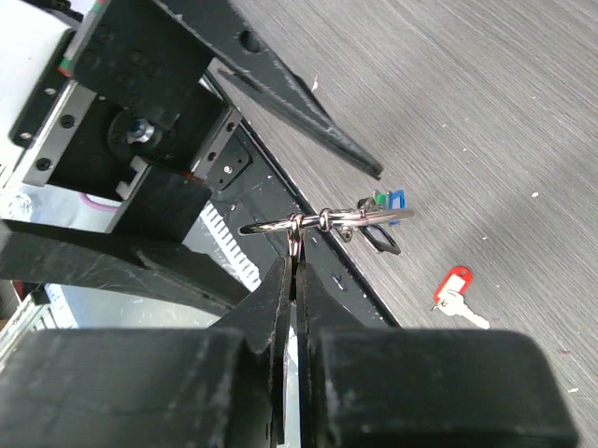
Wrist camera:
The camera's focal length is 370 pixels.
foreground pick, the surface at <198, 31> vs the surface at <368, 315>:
surface at <198, 31>
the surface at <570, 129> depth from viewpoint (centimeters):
34.2
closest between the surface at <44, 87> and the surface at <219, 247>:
surface at <44, 87>
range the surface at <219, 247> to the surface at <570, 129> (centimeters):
42.4
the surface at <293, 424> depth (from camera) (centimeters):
45.6
